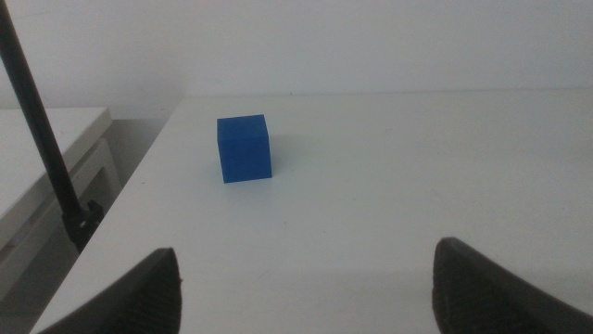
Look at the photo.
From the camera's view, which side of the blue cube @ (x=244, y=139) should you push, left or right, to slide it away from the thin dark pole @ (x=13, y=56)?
left
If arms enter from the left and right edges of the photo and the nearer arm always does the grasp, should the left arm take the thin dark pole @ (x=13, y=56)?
yes
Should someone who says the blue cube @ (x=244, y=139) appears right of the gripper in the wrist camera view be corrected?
yes
